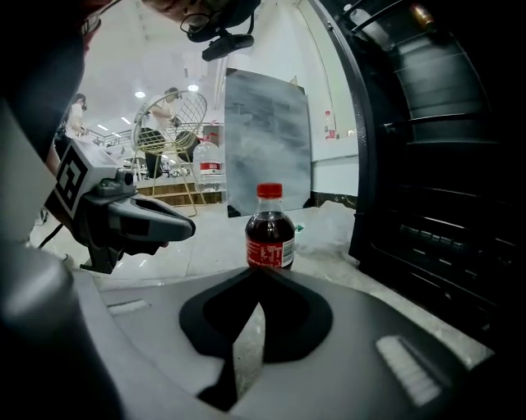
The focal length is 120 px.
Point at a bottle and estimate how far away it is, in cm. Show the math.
Position in the image: (269, 232)
Edge pixels: (246, 225), (293, 225)
Apparent span = 293 - 246 = 47 px
True span ~ 5.5 cm
Depth = focal length * true span / apparent span = 120 * 5.5 / 47 = 14.0 cm
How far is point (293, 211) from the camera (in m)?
0.728
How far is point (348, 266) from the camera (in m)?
0.214
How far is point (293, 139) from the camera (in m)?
0.683
